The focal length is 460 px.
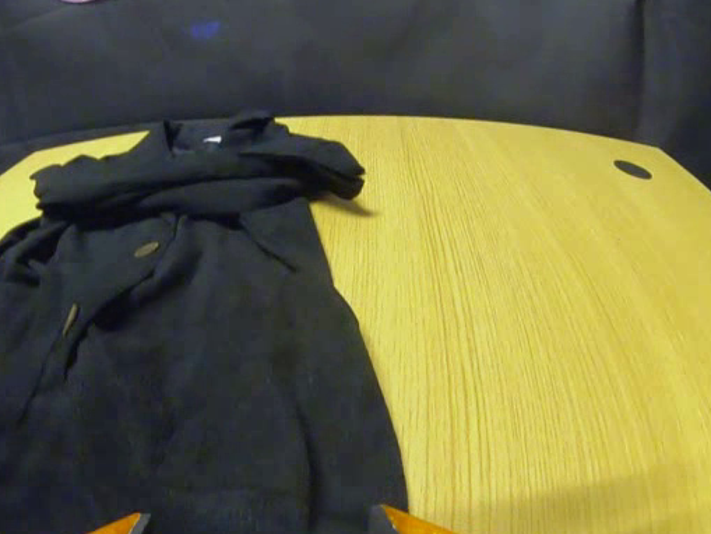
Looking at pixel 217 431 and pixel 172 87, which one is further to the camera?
pixel 172 87

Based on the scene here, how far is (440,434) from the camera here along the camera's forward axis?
0.20 m

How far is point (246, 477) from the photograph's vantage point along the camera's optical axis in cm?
16.9

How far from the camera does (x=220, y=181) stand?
1.240 feet

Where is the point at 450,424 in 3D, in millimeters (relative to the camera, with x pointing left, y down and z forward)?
(-48, 80, 204)

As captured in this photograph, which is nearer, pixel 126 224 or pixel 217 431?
pixel 217 431

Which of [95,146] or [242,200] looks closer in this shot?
[242,200]

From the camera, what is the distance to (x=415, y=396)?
219 millimetres

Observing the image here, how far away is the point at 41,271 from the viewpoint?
30.1 centimetres

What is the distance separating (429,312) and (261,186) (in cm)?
18.5

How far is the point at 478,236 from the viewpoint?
35.0 centimetres

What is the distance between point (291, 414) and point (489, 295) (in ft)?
0.51

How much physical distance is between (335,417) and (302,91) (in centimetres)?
71.4

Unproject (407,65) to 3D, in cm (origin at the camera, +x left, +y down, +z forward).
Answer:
(-10.5, -38.4, 70.5)

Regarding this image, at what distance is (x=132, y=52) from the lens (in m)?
0.75

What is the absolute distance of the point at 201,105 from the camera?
0.81 meters

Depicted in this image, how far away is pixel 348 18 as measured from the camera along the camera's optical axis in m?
0.68

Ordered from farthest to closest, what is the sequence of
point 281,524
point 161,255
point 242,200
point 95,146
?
point 95,146 > point 242,200 > point 161,255 > point 281,524

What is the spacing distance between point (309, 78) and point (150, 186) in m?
0.50

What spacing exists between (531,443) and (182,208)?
0.32m

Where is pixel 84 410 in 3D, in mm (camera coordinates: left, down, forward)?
(135, 78, 192)

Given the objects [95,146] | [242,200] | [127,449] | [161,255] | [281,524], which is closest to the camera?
[281,524]

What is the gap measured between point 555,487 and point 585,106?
0.72 metres
